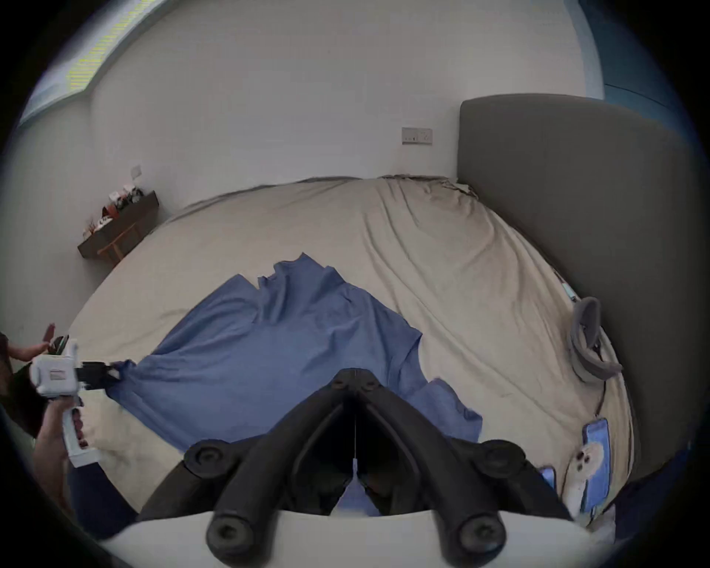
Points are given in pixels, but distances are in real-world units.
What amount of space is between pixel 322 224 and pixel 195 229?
672 millimetres

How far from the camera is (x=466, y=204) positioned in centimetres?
77.7

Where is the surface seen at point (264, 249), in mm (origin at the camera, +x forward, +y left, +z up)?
(574, 262, 103)

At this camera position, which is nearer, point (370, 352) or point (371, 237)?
point (370, 352)

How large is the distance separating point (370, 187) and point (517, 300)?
83.9 centimetres

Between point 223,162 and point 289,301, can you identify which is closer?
point 289,301

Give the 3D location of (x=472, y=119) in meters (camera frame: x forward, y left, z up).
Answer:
(0.718, -0.582, 0.814)

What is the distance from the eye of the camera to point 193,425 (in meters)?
0.210

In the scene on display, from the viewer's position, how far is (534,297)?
36.2cm

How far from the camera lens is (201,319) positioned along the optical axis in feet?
1.214

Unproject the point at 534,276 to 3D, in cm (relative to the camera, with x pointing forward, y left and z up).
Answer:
(41.3, -46.4, 2.0)

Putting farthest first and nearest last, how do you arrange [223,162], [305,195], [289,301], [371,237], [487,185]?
[223,162], [305,195], [487,185], [371,237], [289,301]

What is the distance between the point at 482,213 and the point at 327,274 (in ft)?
2.203

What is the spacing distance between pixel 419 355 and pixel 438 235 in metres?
0.397

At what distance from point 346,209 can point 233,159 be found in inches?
37.53

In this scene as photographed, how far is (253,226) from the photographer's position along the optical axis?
0.711 meters

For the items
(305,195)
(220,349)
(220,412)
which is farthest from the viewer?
(305,195)

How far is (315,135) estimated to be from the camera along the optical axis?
0.984 metres

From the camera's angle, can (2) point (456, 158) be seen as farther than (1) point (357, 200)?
Yes

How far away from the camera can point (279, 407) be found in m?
0.251

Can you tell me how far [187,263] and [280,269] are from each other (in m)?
0.410

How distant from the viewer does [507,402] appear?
0.726 ft

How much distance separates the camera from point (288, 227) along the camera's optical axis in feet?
2.202
